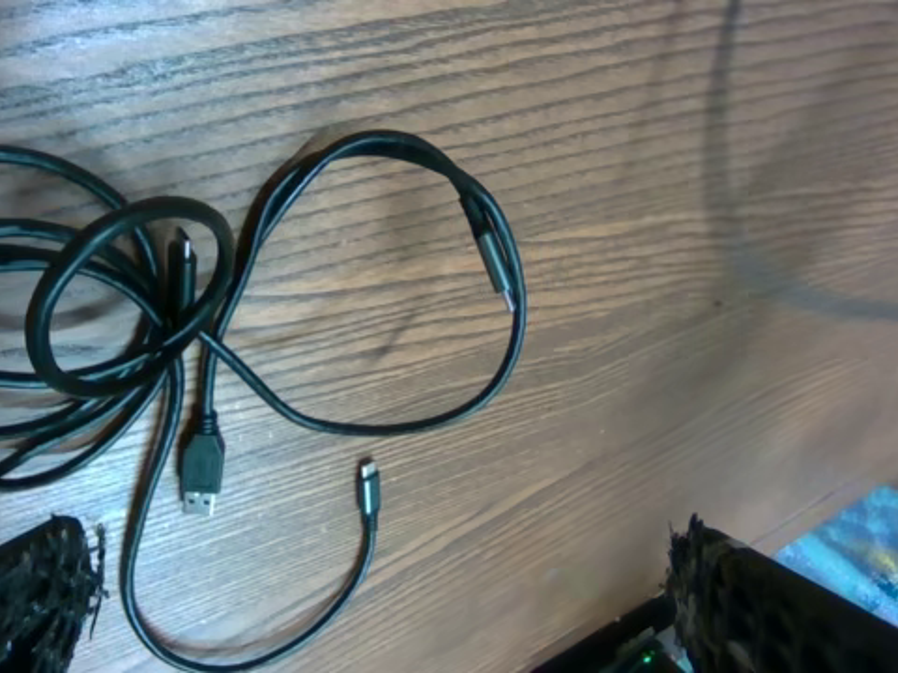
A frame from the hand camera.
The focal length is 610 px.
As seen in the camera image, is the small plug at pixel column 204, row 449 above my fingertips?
Yes.
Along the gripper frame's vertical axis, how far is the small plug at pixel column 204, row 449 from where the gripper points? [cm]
The gripper should go 7.4cm down.
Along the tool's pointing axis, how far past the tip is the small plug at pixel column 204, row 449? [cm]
Close to 12.7cm.
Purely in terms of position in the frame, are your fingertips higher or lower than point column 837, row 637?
The fingertips are higher in the frame.
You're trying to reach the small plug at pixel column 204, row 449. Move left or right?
It's left for the small plug at pixel column 204, row 449.
